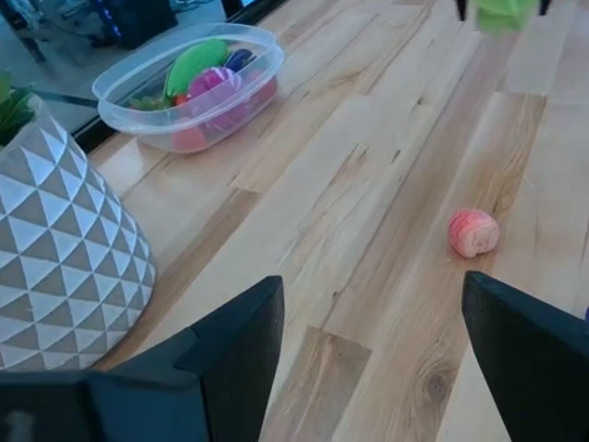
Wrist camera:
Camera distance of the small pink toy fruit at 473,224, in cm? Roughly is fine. around 23 cm
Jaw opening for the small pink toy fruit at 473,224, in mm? around 27 mm
